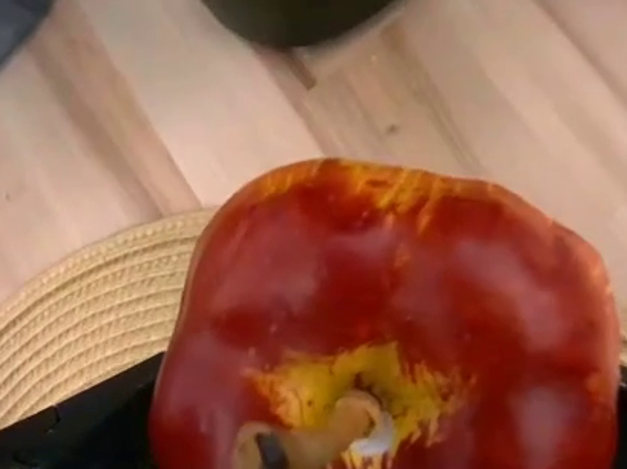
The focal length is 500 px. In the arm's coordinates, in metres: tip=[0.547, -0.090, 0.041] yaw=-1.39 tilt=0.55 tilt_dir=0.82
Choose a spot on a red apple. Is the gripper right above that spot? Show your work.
Red apple: at (408, 334)
Spot straight below the gripper: (373, 361)
Gap right in the image ≈ 0.017 m
Gap up in the image ≈ 0.007 m
Image right, in the arm's axes = (cos(yaw), sin(yaw)) = (cos(-1.39), sin(-1.39)) = (0.180, -0.984)
Image up, in the arm's axes = (-sin(yaw), cos(yaw)) = (0.984, 0.180)
Move = gap right × image right + gap up × image up = 0.017 × (0.180, -0.984) + 0.007 × (0.984, 0.180) = (0.010, -0.015) m
Goal = tip + move = (0.547, -0.090) + (0.010, -0.015) = (0.557, -0.105) m
Distance to move = √(0.010² + (-0.015)²) = 0.018 m
Lined up (within 0.02 m)? 0.018 < 0.02, so yes
